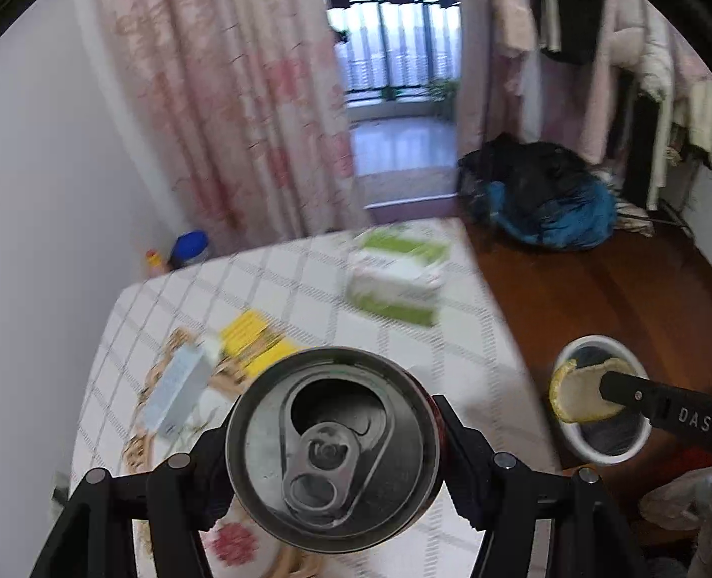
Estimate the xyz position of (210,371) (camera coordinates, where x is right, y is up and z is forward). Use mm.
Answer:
(-159, -89, 302)

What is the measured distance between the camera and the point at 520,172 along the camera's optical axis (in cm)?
85.4

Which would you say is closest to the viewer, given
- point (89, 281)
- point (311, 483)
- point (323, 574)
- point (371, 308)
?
point (311, 483)

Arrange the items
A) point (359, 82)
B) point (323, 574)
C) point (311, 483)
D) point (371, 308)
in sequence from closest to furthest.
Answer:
point (311, 483) < point (323, 574) < point (371, 308) < point (359, 82)

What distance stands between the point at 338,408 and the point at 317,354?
0.059ft

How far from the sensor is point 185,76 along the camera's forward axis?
1.924 feet

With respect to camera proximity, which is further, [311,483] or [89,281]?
[89,281]

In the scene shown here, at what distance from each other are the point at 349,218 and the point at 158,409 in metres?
0.914

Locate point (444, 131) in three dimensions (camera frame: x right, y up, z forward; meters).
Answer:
(0.621, 1.104, 1.885)

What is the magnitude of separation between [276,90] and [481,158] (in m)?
0.754

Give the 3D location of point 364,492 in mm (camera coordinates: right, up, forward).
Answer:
(3, -53, 68)

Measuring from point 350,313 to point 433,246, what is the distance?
0.118 m

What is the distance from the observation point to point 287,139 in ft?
2.686

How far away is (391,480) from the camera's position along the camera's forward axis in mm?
70

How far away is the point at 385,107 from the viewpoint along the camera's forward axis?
83.62 inches

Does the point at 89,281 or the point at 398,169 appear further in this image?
the point at 398,169

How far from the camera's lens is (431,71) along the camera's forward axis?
199.5cm

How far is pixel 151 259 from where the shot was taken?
90.2cm

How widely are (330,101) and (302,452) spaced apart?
3.040 ft

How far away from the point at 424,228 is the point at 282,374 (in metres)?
0.379

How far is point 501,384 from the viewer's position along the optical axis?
26.5 centimetres

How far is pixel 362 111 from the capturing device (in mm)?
2125

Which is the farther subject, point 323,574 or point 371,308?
point 371,308
